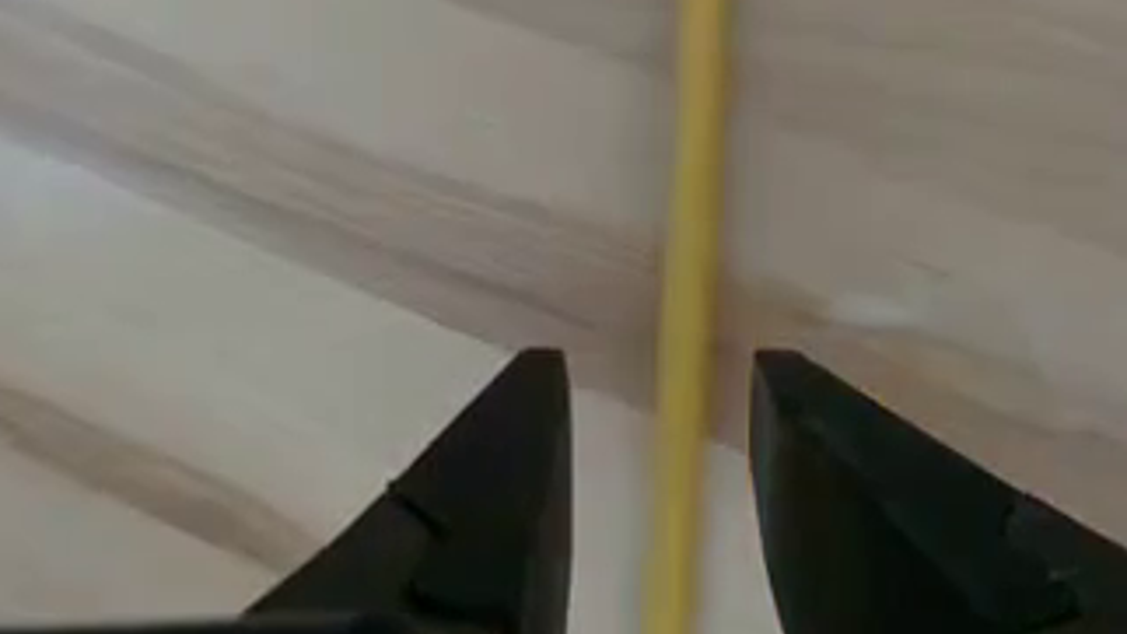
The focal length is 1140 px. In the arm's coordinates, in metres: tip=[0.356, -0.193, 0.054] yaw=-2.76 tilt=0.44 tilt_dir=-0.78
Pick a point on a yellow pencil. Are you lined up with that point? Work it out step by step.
Yellow pencil: pixel (694, 148)
Where the gripper would land: (697, 346)
Error right in the image ≈ 0.000 m
Error up in the image ≈ 0.027 m
Image right, in the arm's axes = (cos(yaw), sin(yaw)) = (cos(-2.76), sin(-2.76)) = (-0.928, -0.372)
Image up, in the arm's axes = (-sin(yaw), cos(yaw)) = (0.372, -0.928)
Move = error right × image right + error up × image up = 0.000 × (-0.928, -0.372) + 0.027 × (0.372, -0.928) = (0.010, -0.025) m
New position = tip + move = (0.356, -0.193) + (0.010, -0.025) = (0.366, -0.218) m
Length of the move = √(0.010² + (-0.025)²) = 0.027 m
Lined up (within 0.02 m)? 0.027 ≥ 0.02, so no
